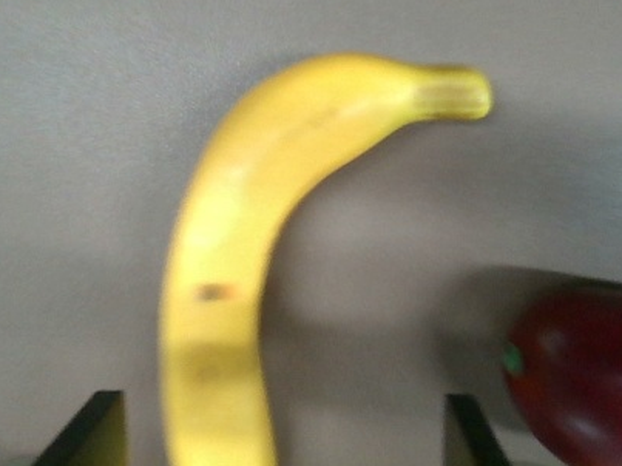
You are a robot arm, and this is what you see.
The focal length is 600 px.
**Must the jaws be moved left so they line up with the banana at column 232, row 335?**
Yes.

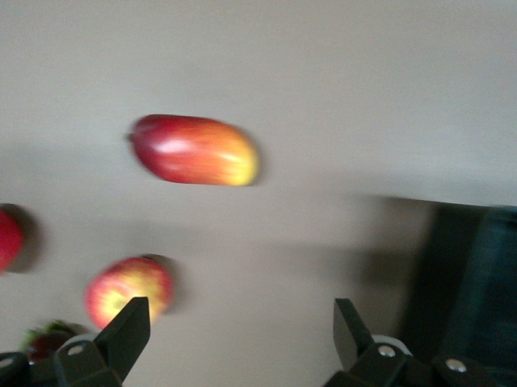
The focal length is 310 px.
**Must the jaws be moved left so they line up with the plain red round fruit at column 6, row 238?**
Yes.

